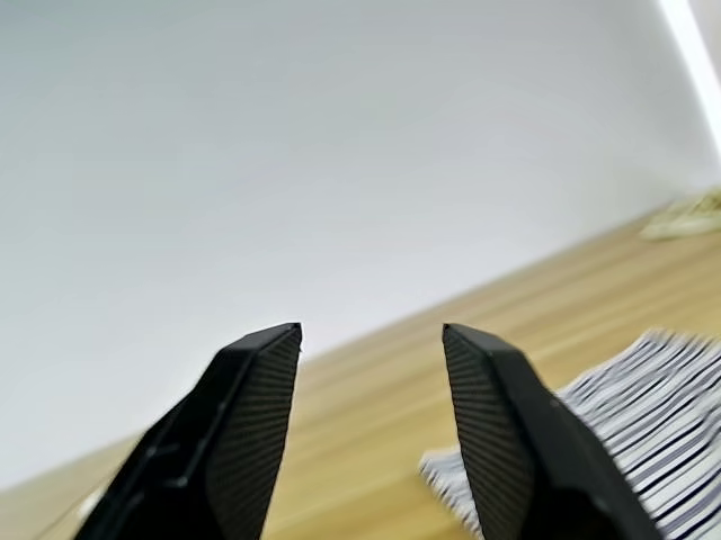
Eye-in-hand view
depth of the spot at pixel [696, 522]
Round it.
The spot at pixel [696, 522] sits about 18 centimetres away.
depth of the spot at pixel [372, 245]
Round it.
The spot at pixel [372, 245] sits about 68 centimetres away.
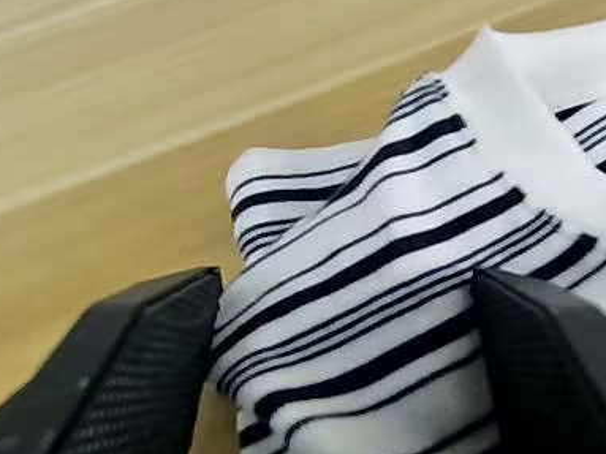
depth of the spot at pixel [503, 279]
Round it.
The spot at pixel [503, 279] sits about 7 centimetres away.
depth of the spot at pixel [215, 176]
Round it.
The spot at pixel [215, 176] sits about 14 centimetres away.
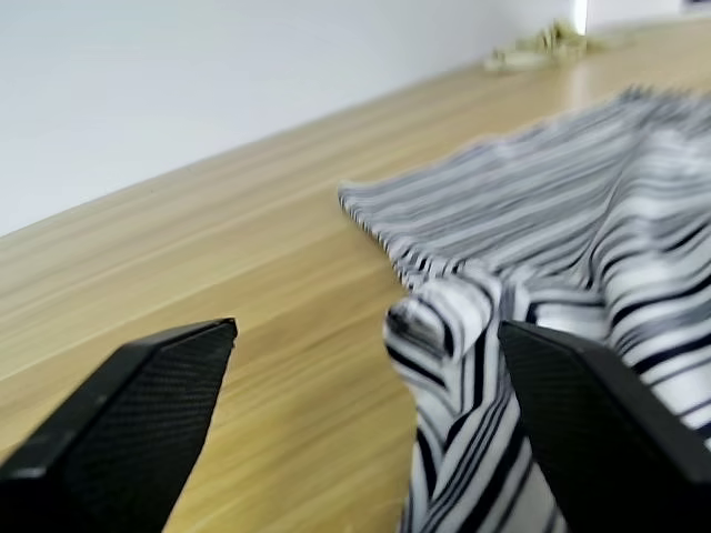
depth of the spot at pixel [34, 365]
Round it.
The spot at pixel [34, 365] sits about 24 centimetres away.
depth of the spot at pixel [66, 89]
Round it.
The spot at pixel [66, 89] sits about 43 centimetres away.
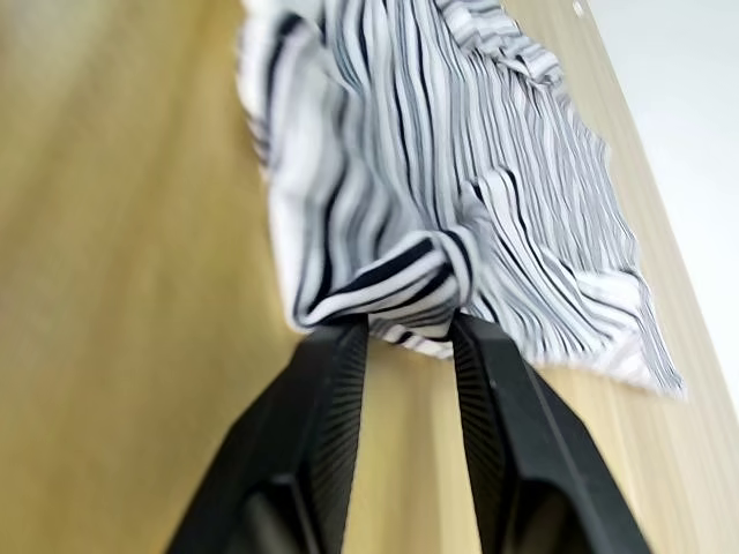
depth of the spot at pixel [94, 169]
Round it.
The spot at pixel [94, 169] sits about 9 centimetres away.
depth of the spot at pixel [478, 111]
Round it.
The spot at pixel [478, 111] sits about 20 centimetres away.
